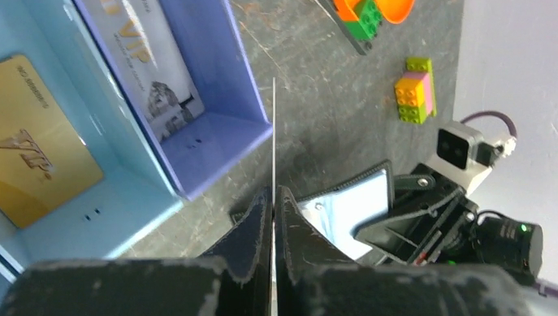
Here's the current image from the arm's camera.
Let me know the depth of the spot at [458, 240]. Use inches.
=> 15.7 inches
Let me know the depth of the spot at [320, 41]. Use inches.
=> 13.9 inches
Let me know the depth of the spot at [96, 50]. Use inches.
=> 5.7 inches
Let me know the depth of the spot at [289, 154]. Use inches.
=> 14.2 inches
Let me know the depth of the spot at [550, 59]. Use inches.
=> 22.1 inches
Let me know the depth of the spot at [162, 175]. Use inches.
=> 7.2 inches
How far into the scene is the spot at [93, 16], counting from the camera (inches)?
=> 7.7 inches
